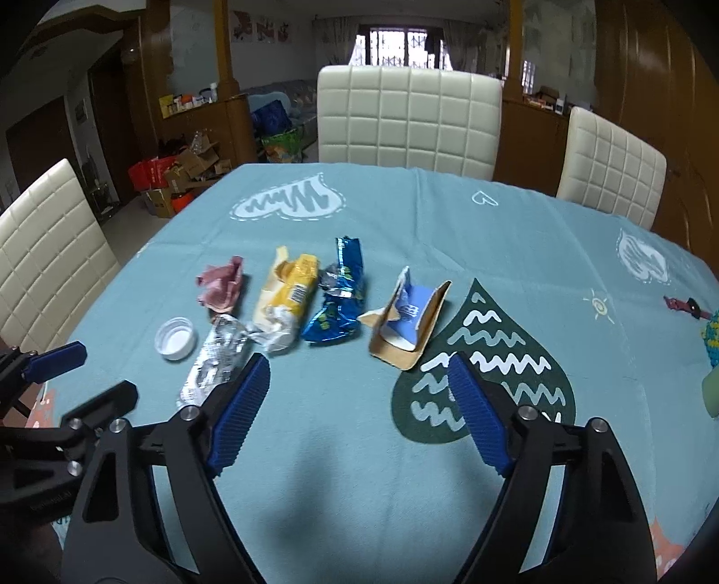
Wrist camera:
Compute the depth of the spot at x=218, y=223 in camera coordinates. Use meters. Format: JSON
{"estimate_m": 0.342}
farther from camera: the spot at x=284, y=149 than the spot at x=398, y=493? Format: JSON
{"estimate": true}
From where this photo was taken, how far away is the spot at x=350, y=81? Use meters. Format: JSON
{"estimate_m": 0.457}
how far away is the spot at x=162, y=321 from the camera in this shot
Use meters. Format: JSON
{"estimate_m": 0.219}
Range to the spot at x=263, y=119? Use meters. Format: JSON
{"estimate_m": 2.109}
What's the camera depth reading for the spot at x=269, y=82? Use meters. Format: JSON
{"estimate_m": 3.083}
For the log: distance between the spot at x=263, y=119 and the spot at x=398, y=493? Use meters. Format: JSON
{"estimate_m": 2.747}
